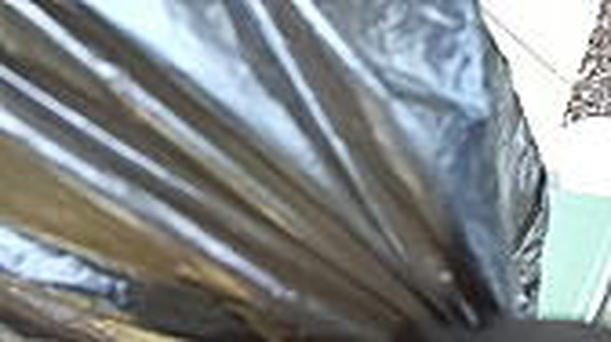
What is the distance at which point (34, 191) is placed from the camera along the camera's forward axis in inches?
3.42

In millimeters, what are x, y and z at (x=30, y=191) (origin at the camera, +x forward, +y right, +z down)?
(87, -72, 5)

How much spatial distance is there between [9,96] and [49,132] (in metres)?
0.012

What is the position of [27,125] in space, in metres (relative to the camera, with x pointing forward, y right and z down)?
(0.086, -0.073, -0.012)

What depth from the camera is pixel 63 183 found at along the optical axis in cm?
8.9

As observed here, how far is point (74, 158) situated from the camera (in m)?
0.088

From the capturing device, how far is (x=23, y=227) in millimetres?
86

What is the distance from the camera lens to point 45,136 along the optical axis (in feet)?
0.286

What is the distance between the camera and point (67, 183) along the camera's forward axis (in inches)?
3.50

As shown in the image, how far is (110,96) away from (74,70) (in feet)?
0.036

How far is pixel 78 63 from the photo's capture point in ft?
0.295

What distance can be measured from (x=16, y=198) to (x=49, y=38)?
4.3cm

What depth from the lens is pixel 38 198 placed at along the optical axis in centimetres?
8.7

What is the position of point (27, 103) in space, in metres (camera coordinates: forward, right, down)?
(0.087, -0.074, -0.018)

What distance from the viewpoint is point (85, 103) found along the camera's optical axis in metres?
0.091

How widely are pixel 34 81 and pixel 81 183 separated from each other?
0.030 metres
